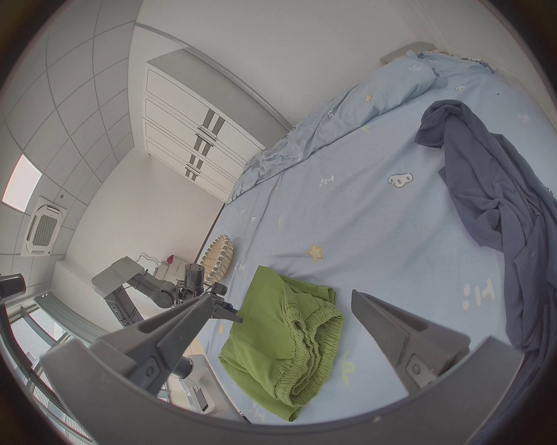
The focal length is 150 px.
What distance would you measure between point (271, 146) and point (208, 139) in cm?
72.4

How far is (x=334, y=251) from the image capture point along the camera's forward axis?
0.980 feet

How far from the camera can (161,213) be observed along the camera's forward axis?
9.203 feet

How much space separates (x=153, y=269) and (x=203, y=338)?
11.133 ft

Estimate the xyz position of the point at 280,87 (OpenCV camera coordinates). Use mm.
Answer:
(27, -1361, 1189)

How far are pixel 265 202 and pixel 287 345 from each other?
58.1cm

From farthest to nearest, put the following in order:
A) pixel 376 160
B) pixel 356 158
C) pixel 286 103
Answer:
pixel 286 103, pixel 356 158, pixel 376 160

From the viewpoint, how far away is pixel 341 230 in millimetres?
310

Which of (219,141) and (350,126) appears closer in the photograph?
(350,126)

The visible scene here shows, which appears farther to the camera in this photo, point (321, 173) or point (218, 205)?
point (218, 205)

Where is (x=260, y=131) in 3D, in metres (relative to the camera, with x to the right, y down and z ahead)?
(-0.174, -0.911, 1.339)

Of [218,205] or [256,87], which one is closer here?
[256,87]

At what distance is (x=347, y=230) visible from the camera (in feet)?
0.981

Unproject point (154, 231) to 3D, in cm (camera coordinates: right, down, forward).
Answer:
(-272.9, 17.0, 274.4)

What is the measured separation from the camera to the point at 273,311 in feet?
0.906

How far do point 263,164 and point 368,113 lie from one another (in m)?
0.666

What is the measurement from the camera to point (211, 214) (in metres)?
3.351

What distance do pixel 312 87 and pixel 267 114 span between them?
56.6cm

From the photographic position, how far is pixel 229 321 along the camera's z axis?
0.428 meters

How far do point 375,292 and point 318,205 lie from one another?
10.67 inches

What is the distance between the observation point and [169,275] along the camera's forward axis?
2.700 metres

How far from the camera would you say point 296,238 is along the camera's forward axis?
1.346ft

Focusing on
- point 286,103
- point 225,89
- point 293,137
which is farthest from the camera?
point 286,103
